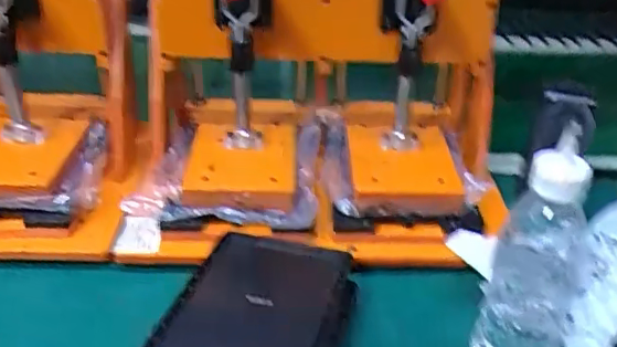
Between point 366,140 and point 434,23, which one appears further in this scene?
point 366,140

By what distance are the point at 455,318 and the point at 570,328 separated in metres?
0.095

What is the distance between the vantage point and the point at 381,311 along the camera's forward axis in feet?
1.836

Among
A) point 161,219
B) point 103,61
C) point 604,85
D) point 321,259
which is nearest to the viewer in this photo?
point 321,259

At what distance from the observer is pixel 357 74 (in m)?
0.647

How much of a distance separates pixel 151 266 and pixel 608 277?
1.320ft

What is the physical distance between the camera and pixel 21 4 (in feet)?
2.032

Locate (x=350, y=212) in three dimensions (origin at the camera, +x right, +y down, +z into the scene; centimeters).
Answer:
(4.0, 3.7, 59.0)

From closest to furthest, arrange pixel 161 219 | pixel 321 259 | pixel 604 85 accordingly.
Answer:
pixel 321 259 → pixel 161 219 → pixel 604 85

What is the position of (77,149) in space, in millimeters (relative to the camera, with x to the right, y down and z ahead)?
(-241, -25, 666)

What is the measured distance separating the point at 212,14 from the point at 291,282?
0.276m

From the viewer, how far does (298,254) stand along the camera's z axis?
0.543 meters

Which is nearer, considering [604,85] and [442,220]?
[442,220]

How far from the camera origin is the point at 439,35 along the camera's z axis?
1.942 ft

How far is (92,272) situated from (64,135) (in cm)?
17.7

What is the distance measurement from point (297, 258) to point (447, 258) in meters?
0.144

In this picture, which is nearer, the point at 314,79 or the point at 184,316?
the point at 184,316

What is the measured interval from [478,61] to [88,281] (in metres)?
0.435

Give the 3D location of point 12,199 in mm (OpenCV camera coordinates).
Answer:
(-270, 24, 583)

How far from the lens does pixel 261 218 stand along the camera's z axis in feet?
1.903

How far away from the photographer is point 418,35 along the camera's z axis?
1.938ft

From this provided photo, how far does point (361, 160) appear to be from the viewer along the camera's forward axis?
67.0cm

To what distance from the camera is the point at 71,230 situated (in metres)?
0.588
